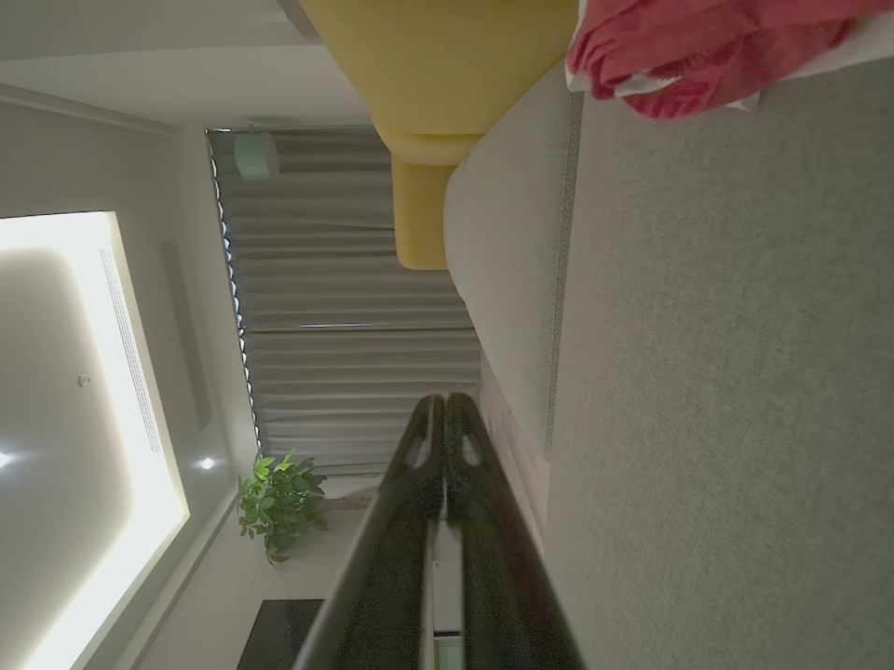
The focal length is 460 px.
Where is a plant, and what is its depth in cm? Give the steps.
Position in the image: (280, 494)
Opposite edges: (279, 463), (284, 560)
Size in pixels = sqrt((284 - 279)^2 + (560 - 463)^2) = 97 px
Real size: about 69.8 cm
Distance from the camera = focal length * real size / size in pixels = 460 * 69.8 / 97 = 331.0 cm
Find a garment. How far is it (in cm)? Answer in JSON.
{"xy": [641, 43], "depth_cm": 13.1}
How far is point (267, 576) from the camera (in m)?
3.12
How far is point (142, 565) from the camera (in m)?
2.85
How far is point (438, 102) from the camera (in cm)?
93.8
